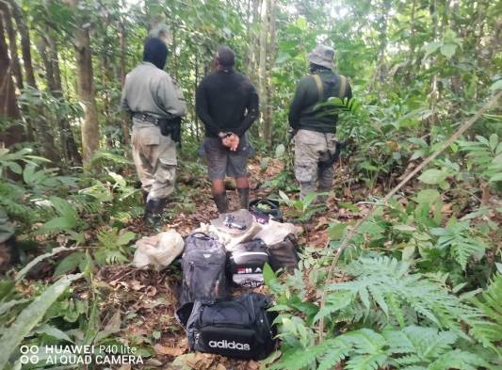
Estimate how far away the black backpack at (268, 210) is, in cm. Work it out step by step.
Endpoints: (249, 210), (281, 210)
True span: about 36.6 cm
Span in the image = 281 - 249 = 32 px
Focal length: about 360 px
Depth = focal length * true span / span in the image = 360 * 36.6 / 32 = 411.8 cm
